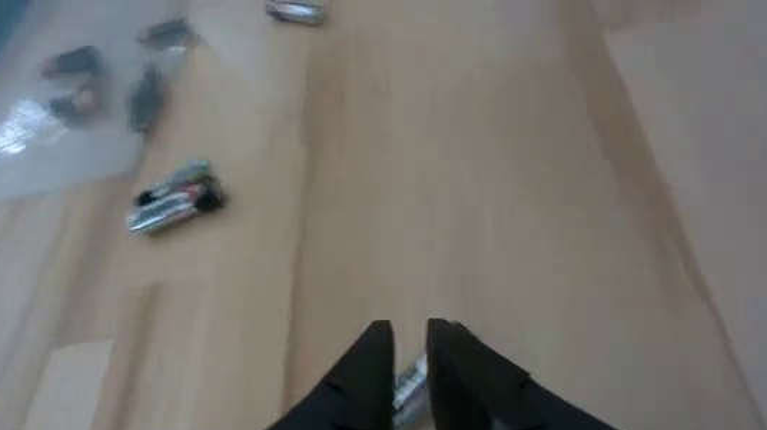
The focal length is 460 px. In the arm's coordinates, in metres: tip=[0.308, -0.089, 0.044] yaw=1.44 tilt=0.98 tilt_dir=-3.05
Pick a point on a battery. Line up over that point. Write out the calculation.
Battery: at (407, 389)
Going straight down, the gripper lands at: (440, 401)
Offset right in the picture ≈ -0.008 m
Offset up in the picture ≈ 0.002 m
Picture right, in the arm's axes = (cos(yaw), sin(yaw)) = (cos(1.44), sin(1.44)) = (0.130, 0.991)
Picture up, in the arm's axes = (-sin(yaw), cos(yaw)) = (-0.991, 0.130)
Move = offset right × picture right + offset up × picture up = -0.008 × (0.130, 0.991) + 0.002 × (-0.991, 0.130) = (-0.003, -0.008) m
Goal = tip + move = (0.308, -0.089) + (-0.003, -0.008) = (0.305, -0.097) m
Length of the move = √((-0.003)² + (-0.008)²) = 0.009 m
Lined up before the move (within 0.02 m)? 0.009 < 0.02, so yes
